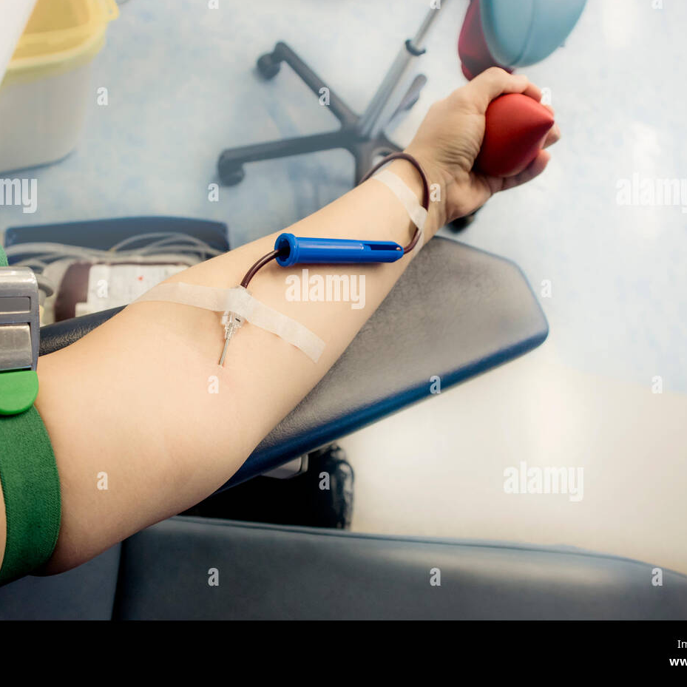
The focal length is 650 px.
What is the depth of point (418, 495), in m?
0.564
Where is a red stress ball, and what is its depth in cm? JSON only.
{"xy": [513, 134], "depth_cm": 43.1}
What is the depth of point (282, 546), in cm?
39.7
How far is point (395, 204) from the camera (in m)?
0.409
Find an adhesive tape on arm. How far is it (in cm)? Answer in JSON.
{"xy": [242, 308], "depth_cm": 33.0}
